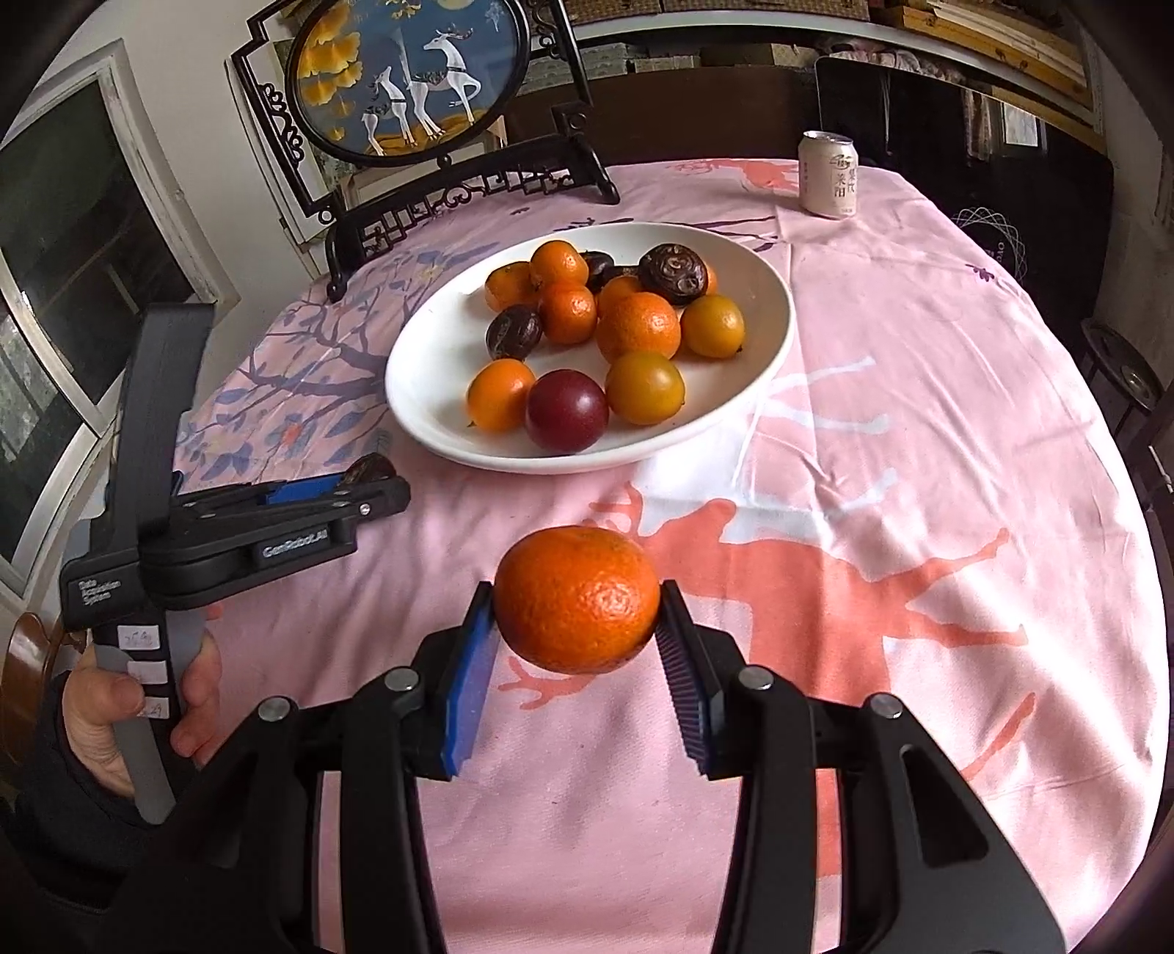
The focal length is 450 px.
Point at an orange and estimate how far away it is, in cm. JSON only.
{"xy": [577, 594], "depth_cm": 10.2}
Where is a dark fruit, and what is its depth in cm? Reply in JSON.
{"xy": [564, 405], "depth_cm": 19.9}
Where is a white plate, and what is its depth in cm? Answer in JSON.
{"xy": [438, 352], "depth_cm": 29.7}
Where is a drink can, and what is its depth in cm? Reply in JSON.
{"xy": [829, 160], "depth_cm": 30.7}
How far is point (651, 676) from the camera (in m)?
0.157
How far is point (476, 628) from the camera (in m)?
0.096
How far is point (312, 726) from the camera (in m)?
0.065
